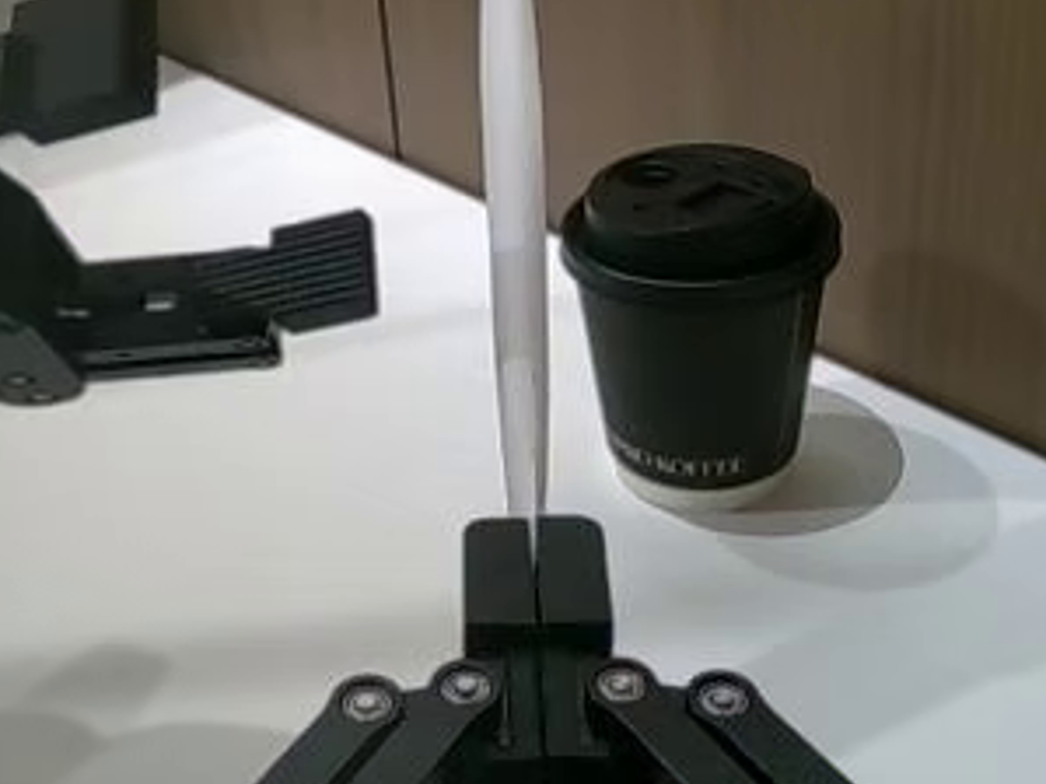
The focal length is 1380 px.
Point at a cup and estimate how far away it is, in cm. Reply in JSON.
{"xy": [697, 250], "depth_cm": 41.6}
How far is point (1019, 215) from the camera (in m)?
0.45
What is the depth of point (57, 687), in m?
0.42
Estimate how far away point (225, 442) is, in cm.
53.0
